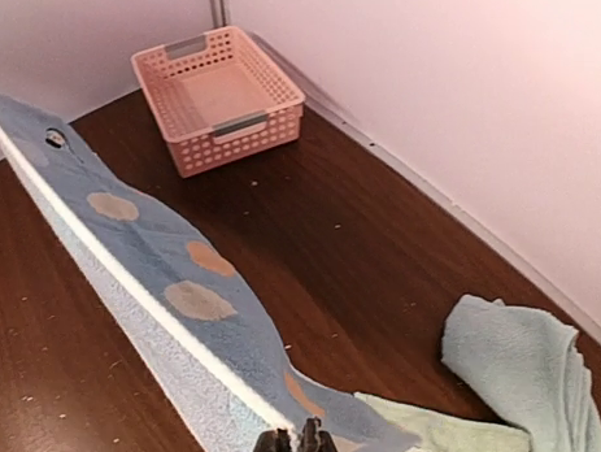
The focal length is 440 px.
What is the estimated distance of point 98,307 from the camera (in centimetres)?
49.6

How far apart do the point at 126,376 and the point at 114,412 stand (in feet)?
0.15

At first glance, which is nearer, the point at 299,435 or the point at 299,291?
the point at 299,435

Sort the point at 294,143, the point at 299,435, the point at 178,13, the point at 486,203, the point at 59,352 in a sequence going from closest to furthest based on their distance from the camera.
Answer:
1. the point at 299,435
2. the point at 59,352
3. the point at 486,203
4. the point at 294,143
5. the point at 178,13

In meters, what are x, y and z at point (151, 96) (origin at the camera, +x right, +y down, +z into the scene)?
(-0.259, -0.224, 0.714)

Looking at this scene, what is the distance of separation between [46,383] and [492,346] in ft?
1.63

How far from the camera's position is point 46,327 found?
47.5 centimetres

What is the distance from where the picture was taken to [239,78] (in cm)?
79.0

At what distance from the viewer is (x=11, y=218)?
587mm

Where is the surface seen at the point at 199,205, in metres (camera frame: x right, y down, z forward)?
(-0.140, -0.028, 0.598)

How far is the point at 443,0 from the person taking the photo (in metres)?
0.46

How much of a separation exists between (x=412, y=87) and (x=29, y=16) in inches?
25.86

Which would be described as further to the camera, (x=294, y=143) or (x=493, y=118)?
(x=294, y=143)

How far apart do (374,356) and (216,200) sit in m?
0.30

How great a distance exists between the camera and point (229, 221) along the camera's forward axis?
22.89 inches

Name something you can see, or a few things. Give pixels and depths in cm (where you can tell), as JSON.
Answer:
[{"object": "plain blue towel", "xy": [523, 359], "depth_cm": 39.6}, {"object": "spotted blue towel", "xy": [147, 263]}]

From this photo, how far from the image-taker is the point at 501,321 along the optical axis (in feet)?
1.41

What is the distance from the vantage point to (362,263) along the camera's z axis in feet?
1.76
